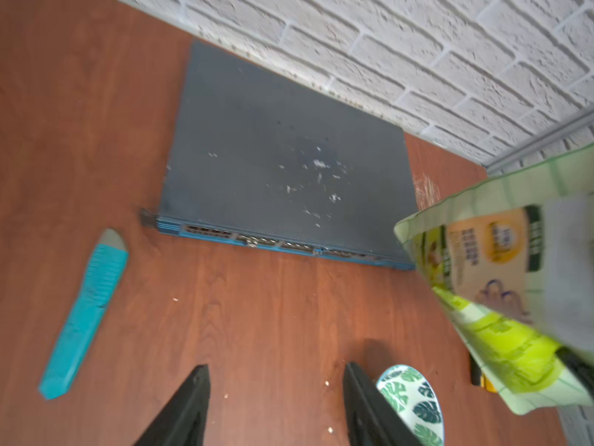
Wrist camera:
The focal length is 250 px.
If air were blown at the teal cutter from the photo's middle outward, which way would the teal cutter be pushed, left or right?
[A] left
[B] right
A
If the left half of the photo were blacked out, could you still see the teal cutter?
[A] no
[B] yes
A
Which half of the photo could be discarded by mistake without losing the part of the breakfast bowl at (414,402), left or right?
[A] right
[B] left
B
